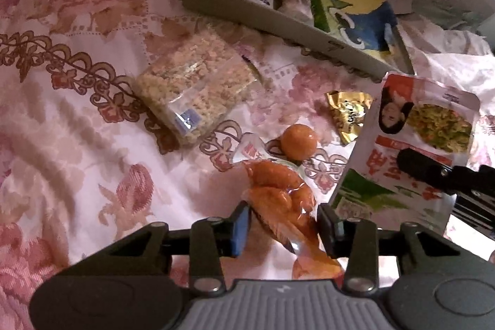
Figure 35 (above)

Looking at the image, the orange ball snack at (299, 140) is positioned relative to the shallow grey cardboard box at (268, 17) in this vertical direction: down.
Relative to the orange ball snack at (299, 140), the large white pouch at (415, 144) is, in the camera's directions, 9 cm to the right, 0 cm down and 5 cm back.
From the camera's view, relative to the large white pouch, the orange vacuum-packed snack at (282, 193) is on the left.
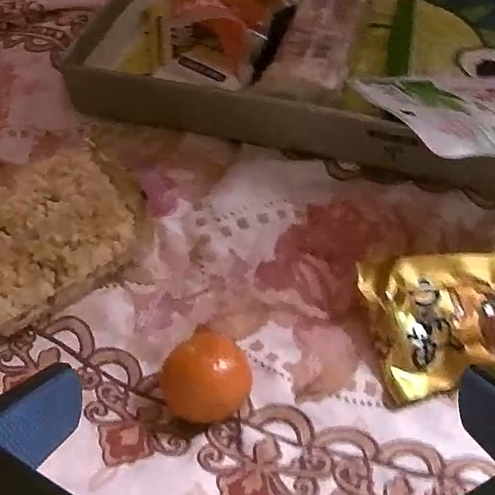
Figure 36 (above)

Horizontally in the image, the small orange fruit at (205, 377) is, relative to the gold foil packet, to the left.
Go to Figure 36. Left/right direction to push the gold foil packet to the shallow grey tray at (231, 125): left.
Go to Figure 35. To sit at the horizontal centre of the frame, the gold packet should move left.
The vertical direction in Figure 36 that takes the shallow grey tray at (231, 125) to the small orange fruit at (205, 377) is down.
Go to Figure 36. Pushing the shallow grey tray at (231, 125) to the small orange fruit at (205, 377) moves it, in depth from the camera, closer
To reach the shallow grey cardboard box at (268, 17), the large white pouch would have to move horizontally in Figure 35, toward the left.
